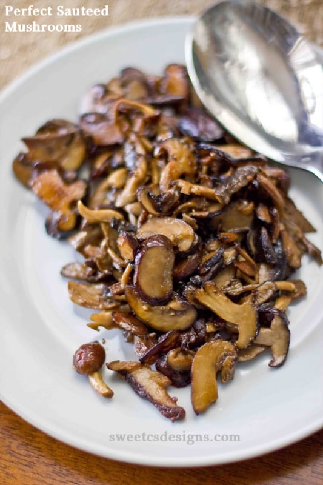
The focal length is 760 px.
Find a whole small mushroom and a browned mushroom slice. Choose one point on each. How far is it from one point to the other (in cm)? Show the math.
Whole small mushroom: at (92, 366), depth: about 36.1 cm
Browned mushroom slice: at (149, 387), depth: about 35.3 cm
Offset across the image: about 2.9 cm
Depth offset = 36.1 - 35.3 = 0.8 cm
Total distance = sqrt(offset across the image^2 + depth offset^2) = sqrt(2.9^2 + 0.8^2) = 3.0 cm
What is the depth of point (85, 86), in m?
0.471
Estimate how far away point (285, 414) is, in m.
0.342
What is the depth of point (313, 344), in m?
0.366
